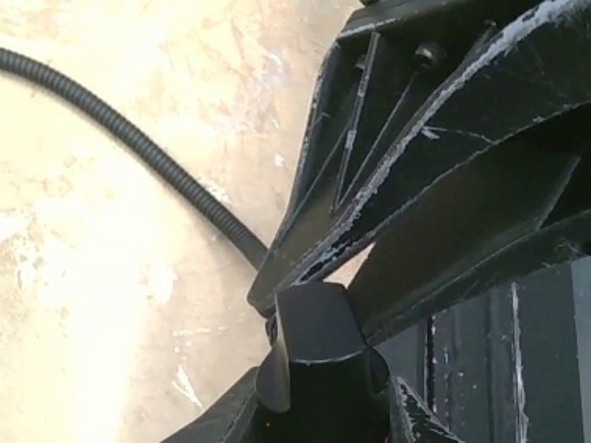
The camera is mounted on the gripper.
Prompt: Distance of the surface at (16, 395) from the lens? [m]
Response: Approximately 0.358 m.

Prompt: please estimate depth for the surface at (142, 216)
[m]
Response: Approximately 0.411 m.

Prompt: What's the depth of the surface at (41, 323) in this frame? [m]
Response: Approximately 0.375 m.

